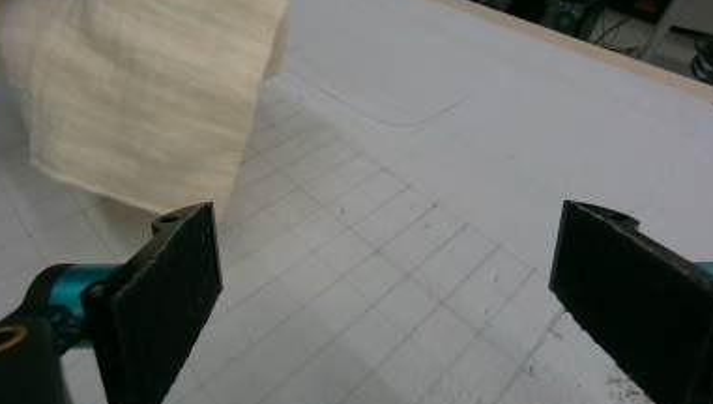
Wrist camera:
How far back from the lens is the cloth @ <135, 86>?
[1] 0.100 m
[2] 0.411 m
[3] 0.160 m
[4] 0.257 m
[3] 0.160 m

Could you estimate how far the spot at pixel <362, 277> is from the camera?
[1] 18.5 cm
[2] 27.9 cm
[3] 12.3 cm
[1] 18.5 cm

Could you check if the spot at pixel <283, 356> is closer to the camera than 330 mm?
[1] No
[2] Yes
[2] Yes

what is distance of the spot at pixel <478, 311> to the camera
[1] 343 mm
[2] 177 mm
[2] 177 mm

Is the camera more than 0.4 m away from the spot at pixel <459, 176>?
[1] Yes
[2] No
[2] No

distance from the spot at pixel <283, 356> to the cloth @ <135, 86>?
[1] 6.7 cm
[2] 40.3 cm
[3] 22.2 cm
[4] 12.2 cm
[4] 12.2 cm

